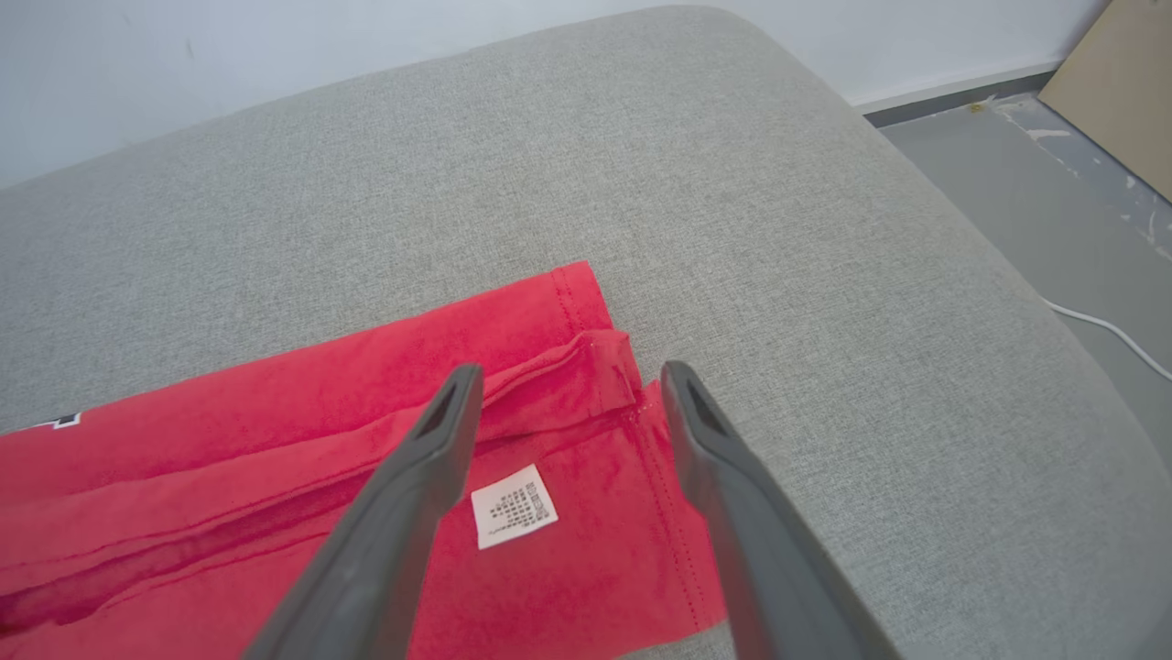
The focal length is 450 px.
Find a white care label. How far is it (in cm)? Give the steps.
Position in the image: (515, 511)
Opposite edges: (496, 482), (520, 535)
Size in the image = sqrt((520 - 496)**2 + (535 - 482)**2) = 58 px
Real size ~ 2.1 cm
Distance = focal length * real size / size in the image = 450 * 2.1 / 58 = 16.3 cm
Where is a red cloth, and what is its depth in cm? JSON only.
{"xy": [172, 500], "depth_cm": 16.3}
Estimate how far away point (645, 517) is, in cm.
16.4
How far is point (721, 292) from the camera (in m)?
0.21
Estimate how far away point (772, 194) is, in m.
0.24
